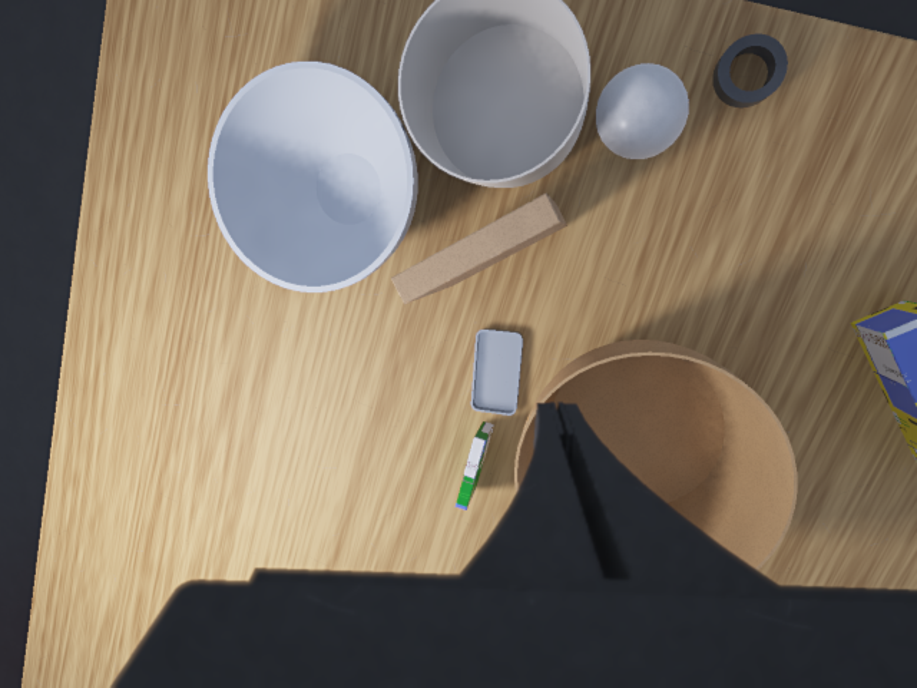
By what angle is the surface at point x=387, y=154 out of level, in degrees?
45 degrees.
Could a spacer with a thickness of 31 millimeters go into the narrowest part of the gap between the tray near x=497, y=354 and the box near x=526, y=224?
Yes.
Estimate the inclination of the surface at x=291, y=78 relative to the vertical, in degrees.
9 degrees.
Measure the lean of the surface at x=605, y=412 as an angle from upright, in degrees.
90 degrees.
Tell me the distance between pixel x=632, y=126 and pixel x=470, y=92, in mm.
149 millimeters.
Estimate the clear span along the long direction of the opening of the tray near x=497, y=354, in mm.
75 millimeters.
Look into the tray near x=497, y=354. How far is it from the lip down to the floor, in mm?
8 millimeters.
